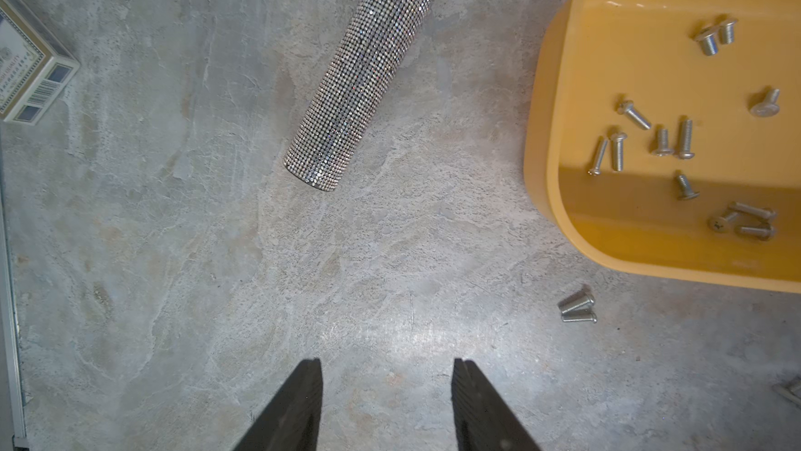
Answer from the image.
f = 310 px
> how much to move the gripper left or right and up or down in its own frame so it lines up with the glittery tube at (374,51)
It's 9 mm left and 77 mm up.
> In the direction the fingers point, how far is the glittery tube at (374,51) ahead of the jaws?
Close to 130 mm.
